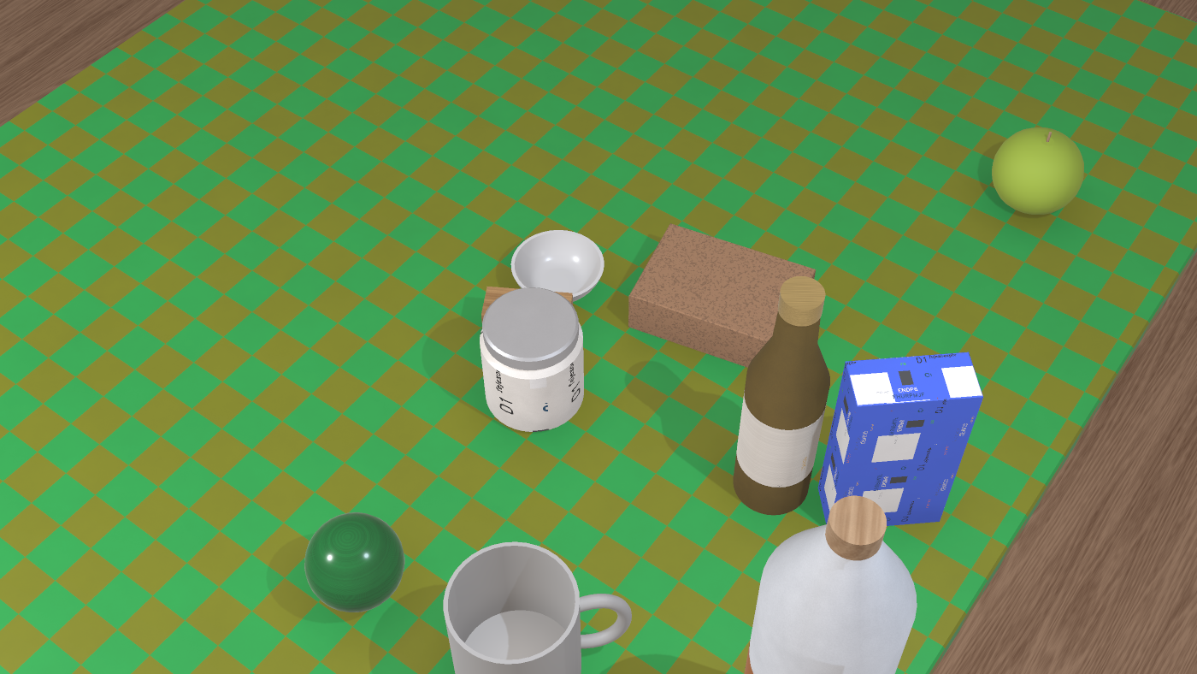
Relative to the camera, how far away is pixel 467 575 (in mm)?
970

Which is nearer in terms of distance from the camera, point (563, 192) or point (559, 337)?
point (559, 337)

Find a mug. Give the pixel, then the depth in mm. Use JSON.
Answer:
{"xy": [521, 613], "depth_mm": 1038}

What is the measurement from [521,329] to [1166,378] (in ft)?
4.354

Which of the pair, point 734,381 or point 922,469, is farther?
point 734,381

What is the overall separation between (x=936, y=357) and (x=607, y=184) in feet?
1.445

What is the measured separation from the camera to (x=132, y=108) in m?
1.395

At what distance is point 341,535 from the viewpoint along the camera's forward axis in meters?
1.002

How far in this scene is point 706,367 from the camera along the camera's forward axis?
1.188m

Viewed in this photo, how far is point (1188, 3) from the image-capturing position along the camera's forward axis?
261.7cm

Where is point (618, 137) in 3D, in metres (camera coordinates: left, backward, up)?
(-0.020, -1.366, 0.195)

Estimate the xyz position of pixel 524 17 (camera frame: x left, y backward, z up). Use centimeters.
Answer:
(7.8, -148.3, 33.8)

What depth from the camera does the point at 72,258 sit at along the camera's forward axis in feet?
4.161

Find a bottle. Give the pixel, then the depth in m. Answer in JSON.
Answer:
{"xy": [834, 599], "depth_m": 0.750}

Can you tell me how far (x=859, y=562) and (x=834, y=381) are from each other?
45.5 centimetres

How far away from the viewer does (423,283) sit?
1248 millimetres

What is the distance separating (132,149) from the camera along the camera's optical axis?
1.358 meters

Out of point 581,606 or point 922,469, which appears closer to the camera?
point 581,606

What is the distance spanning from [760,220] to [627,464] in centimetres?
29.8
